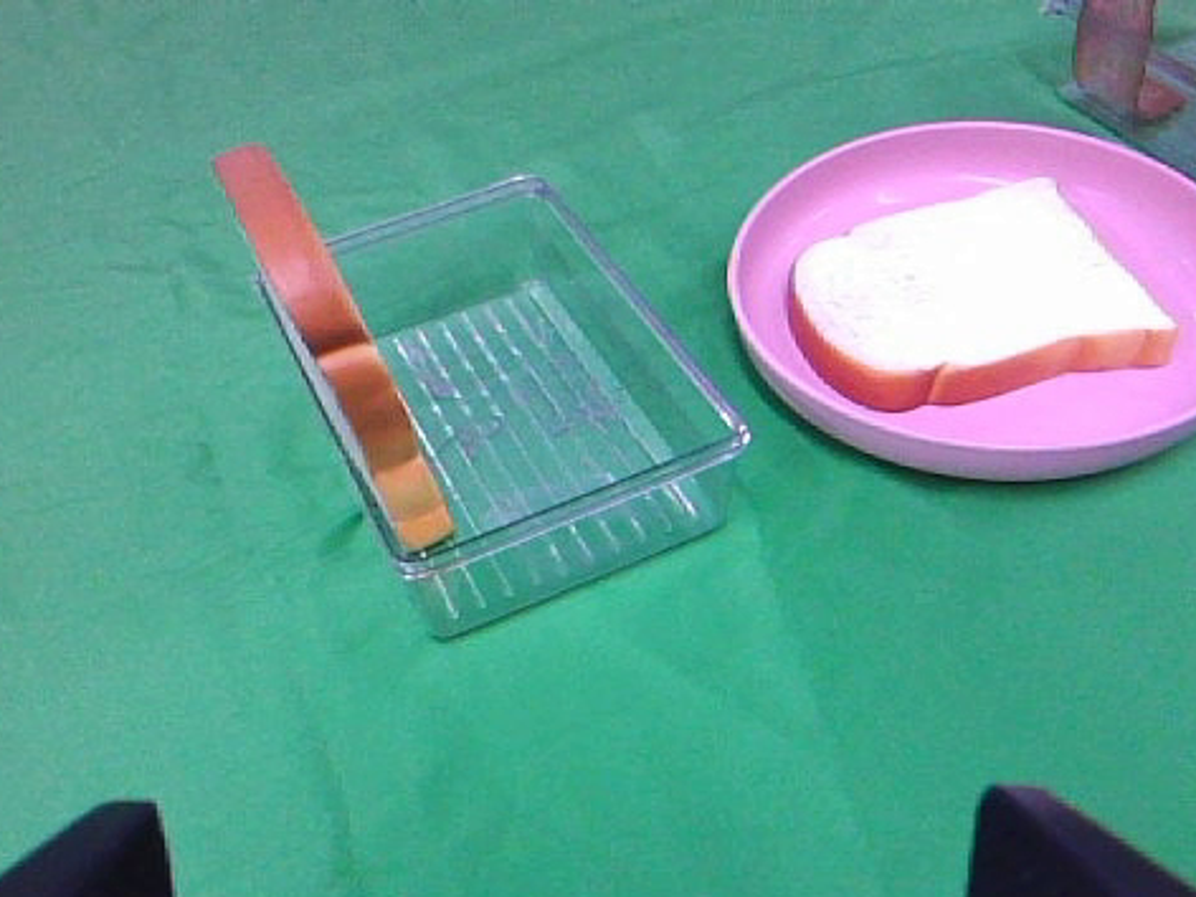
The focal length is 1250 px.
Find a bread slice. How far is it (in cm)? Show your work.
Position in the image: (989, 292)
Edges: (795, 329), (1121, 266)
Apparent size = √((1121 - 795)² + (329 - 266)²) = 332 px
Real size ≈ 13.4 cm
Depth = focal length · real size / apparent size = 1250 · 13.4 / 332 = 50.5 cm
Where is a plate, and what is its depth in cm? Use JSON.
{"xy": [1073, 424], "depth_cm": 48.5}
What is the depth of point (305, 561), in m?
0.477
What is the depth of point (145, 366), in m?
0.560
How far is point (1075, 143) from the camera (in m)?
0.559
